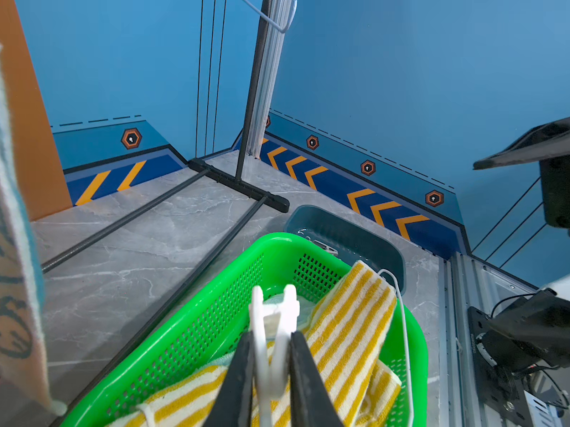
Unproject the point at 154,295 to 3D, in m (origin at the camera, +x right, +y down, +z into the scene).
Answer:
(-0.208, 0.121, 0.371)

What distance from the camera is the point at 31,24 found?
30.8 centimetres

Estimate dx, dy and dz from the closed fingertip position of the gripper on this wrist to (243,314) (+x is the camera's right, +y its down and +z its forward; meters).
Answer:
(-0.062, 0.101, 0.282)

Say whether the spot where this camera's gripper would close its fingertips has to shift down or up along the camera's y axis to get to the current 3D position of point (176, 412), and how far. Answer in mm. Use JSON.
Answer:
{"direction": "down", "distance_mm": 110}

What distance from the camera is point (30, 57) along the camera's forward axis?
32.1cm

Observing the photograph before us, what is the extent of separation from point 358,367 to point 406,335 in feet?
0.253

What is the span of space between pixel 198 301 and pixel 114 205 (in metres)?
0.358

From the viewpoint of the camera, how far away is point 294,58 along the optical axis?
74.7 centimetres

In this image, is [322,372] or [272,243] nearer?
[322,372]

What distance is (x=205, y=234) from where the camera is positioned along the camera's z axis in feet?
1.646

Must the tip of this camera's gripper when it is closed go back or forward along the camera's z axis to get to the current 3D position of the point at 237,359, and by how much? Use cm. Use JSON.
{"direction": "back", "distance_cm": 2.0}

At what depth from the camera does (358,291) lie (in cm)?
34.5

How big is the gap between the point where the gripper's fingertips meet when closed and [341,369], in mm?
222

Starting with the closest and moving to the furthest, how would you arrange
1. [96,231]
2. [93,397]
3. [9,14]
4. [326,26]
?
[93,397]
[9,14]
[96,231]
[326,26]

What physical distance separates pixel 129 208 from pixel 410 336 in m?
0.552

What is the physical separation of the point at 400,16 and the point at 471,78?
0.219m

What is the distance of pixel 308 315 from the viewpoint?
0.383m

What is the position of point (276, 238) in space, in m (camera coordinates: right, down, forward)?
(-0.016, 0.039, 0.403)

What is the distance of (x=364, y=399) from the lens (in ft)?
0.954

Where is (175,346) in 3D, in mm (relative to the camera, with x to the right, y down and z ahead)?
(-119, 134, 255)

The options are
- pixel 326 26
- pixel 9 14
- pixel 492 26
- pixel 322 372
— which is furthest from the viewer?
pixel 326 26

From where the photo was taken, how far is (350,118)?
73.4 cm

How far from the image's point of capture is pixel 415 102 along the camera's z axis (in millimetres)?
641

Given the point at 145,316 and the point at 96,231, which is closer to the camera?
the point at 145,316

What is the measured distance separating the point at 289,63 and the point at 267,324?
0.821 m

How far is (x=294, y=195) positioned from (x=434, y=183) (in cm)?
39.4
